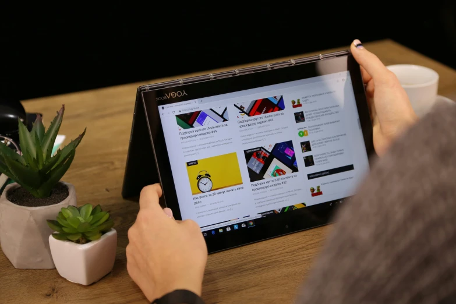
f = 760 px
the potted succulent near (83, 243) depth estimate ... 82 centimetres
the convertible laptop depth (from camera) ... 89 centimetres
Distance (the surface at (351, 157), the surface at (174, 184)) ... 22 centimetres
